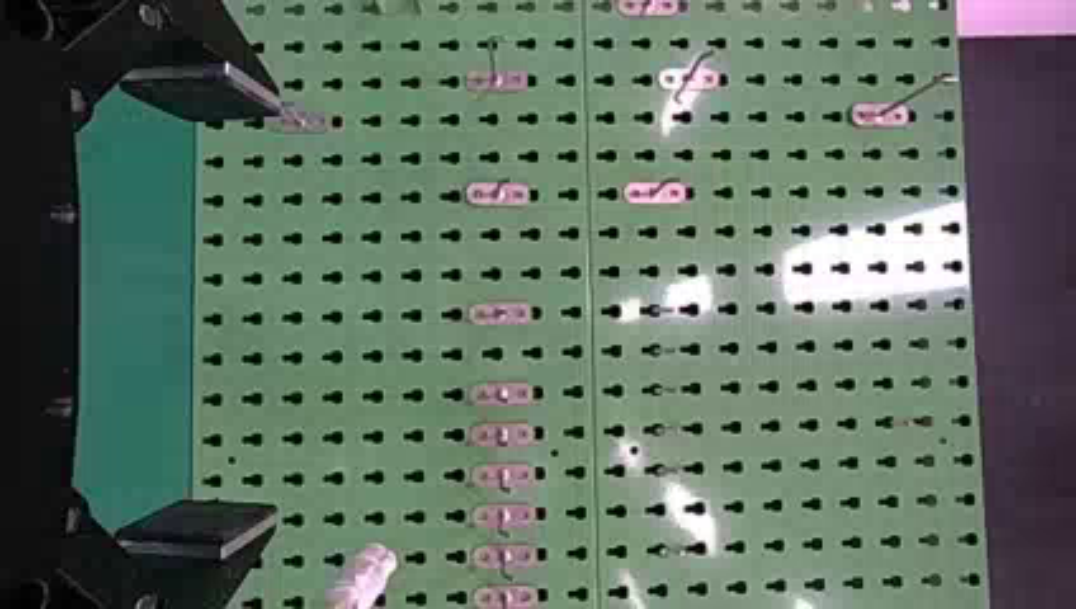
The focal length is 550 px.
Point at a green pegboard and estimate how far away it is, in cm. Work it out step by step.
Position in the image: (742, 353)
Edge pixels: (196, 304), (968, 304)
Size in pixels = 968 - 196 = 772 px
Real size ≈ 99.3 cm
Distance from the camera = focal length * real size / size in pixels = 550 * 99.3 / 772 = 70.7 cm
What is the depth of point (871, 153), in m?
0.723
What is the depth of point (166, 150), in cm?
63.0
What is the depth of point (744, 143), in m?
0.710
